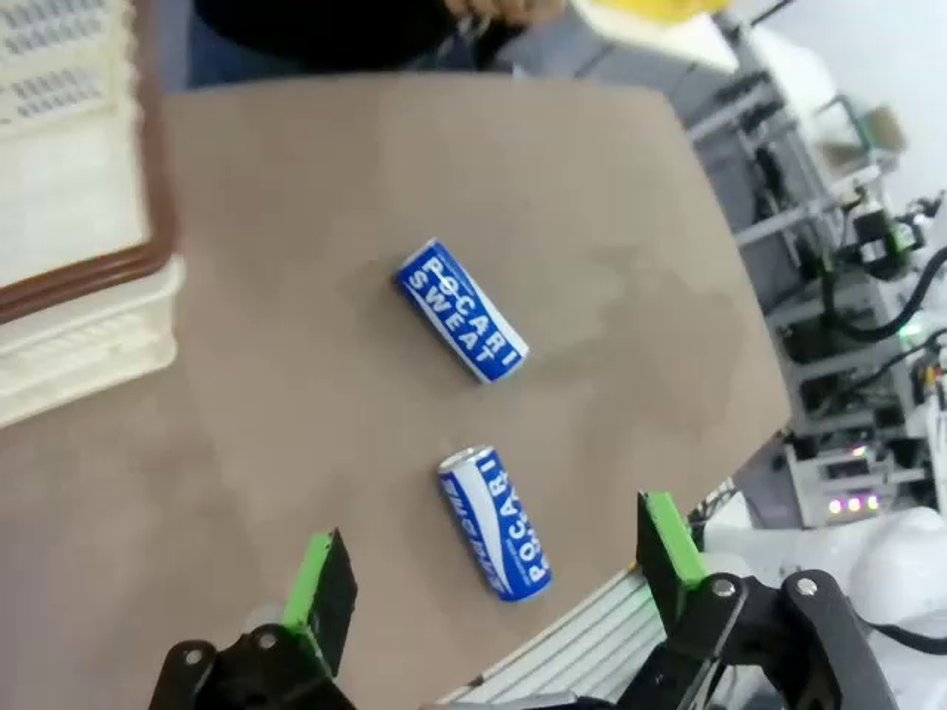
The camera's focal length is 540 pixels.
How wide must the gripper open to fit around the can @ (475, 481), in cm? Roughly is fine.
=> 6 cm
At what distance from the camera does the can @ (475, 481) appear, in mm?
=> The camera is 454 mm from the can @ (475, 481).
